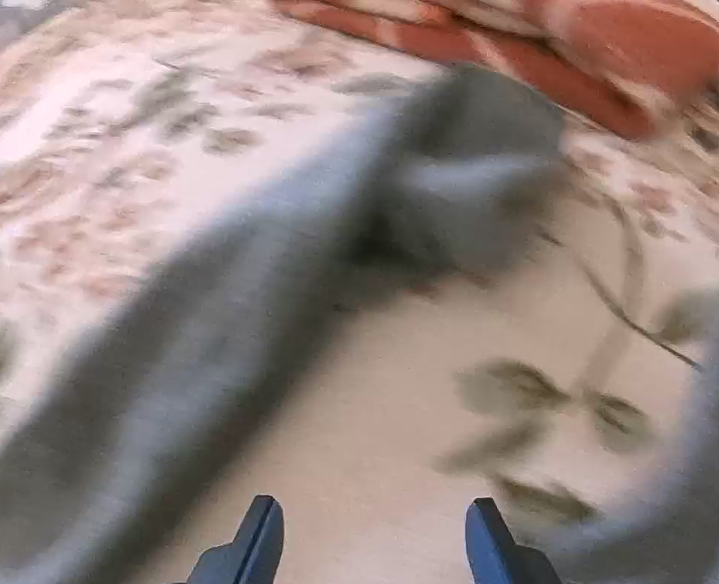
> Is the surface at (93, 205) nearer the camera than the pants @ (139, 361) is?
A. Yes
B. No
B. No
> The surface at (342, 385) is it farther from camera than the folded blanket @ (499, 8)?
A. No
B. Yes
A. No
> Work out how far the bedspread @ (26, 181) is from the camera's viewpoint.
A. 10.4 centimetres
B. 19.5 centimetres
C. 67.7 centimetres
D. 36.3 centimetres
D. 36.3 centimetres
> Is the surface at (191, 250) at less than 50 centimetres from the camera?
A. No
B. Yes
B. Yes
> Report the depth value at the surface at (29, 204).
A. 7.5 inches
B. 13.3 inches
B. 13.3 inches
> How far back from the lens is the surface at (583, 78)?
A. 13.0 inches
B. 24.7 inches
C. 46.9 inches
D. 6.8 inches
A. 13.0 inches
